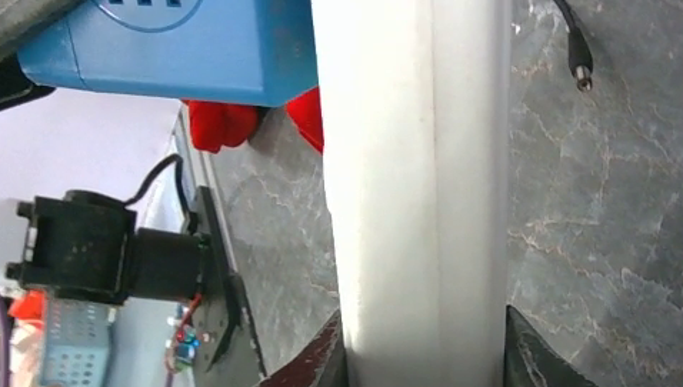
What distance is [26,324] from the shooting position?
881mm

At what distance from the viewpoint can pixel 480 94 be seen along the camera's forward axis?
0.10 meters

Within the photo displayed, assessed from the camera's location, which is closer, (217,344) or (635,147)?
(635,147)

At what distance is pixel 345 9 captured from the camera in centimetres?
9.5

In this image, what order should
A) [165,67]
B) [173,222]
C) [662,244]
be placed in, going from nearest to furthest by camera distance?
1. [165,67]
2. [662,244]
3. [173,222]

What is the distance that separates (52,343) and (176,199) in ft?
0.95

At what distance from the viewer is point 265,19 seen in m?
0.12

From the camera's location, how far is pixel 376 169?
4.07 inches

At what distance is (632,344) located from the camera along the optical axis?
185mm

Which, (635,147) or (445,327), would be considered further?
(635,147)

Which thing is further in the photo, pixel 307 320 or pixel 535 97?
pixel 307 320

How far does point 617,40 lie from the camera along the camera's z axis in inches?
8.59

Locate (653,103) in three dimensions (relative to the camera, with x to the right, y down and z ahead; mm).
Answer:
(105, -31, 198)

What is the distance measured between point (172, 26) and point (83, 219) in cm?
43.2

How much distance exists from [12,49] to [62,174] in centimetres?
77.2

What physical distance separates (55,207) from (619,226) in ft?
1.44

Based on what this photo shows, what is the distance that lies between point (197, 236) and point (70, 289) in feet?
0.39

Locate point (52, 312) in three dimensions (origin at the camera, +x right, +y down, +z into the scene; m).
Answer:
(-0.380, 0.161, 0.878)

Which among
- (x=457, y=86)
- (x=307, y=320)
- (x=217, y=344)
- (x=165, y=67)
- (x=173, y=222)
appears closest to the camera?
(x=457, y=86)

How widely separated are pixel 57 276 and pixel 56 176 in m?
0.39

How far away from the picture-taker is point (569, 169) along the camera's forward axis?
0.743 ft

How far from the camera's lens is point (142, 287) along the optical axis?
548 millimetres

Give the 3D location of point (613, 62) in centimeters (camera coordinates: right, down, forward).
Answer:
(9.9, -4.8, 21.8)
